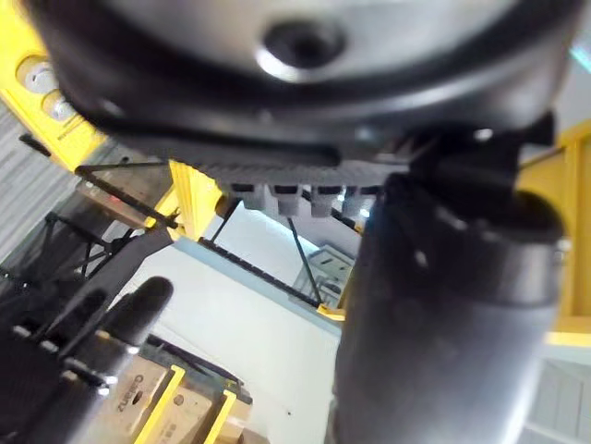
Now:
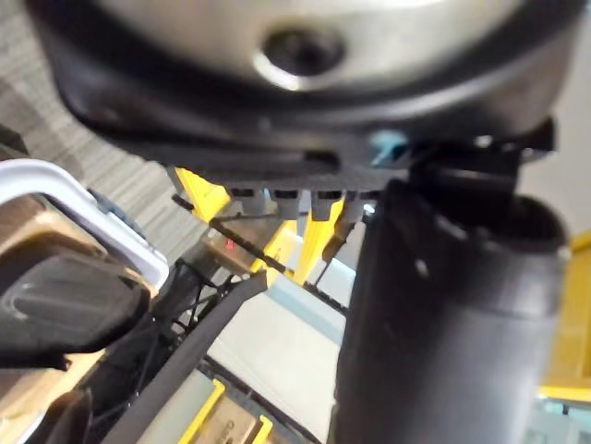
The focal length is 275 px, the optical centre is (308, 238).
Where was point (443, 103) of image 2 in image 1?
moved
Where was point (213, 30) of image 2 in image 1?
moved
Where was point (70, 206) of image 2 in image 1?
out of view
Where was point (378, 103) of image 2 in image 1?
moved
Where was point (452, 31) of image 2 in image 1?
moved
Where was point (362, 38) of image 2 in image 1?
moved
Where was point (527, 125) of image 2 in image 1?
moved
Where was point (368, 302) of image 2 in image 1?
on the gripper
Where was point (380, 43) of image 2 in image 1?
moved
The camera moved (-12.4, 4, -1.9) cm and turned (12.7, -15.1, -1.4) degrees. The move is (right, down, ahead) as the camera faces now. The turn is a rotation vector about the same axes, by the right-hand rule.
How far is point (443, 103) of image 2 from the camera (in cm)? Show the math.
Match in image 1: it moved, so can't triangulate
Depth ≈ 4.3 cm
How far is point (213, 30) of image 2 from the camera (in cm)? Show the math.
Match in image 1: it moved, so can't triangulate
Depth ≈ 3.8 cm
